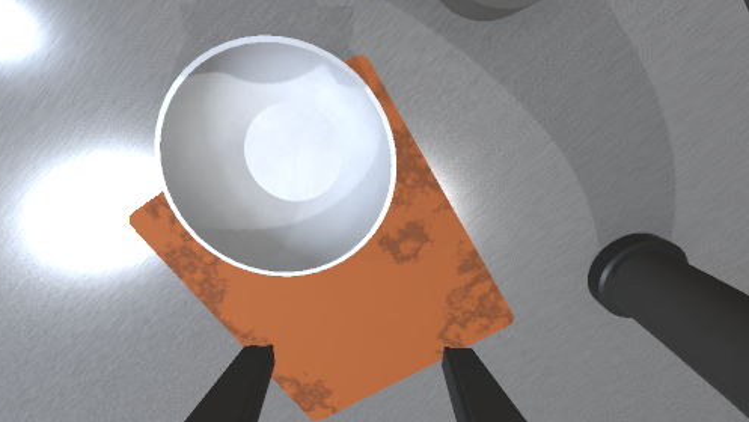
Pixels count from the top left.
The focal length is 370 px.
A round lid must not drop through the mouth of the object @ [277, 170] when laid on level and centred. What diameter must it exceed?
16 cm

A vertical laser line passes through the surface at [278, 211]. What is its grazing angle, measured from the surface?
50°

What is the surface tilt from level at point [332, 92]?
49°

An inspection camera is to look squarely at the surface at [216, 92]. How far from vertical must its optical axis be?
62°

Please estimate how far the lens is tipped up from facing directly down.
18°

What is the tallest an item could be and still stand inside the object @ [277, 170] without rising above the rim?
7 cm

